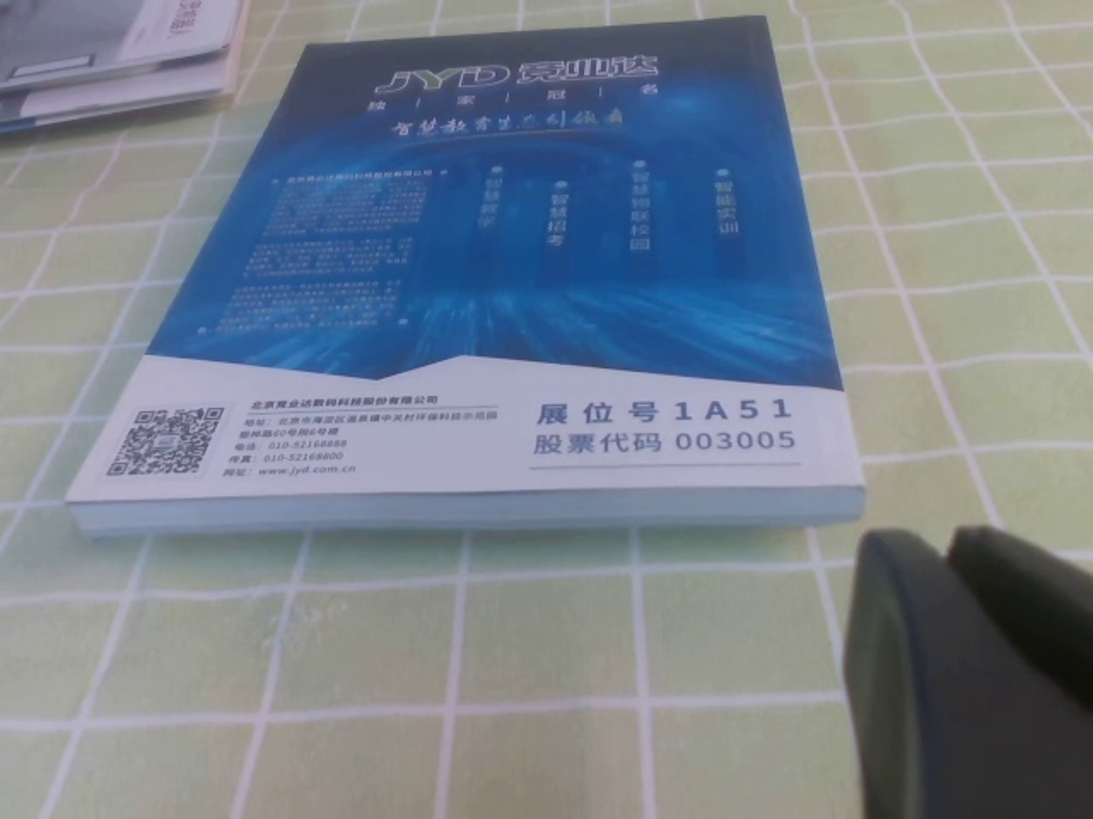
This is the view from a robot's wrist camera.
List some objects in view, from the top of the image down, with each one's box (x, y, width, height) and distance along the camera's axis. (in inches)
blue and white book: [68, 17, 796, 517]; 13.2 in
white magazine: [0, 36, 243, 95]; 20.2 in

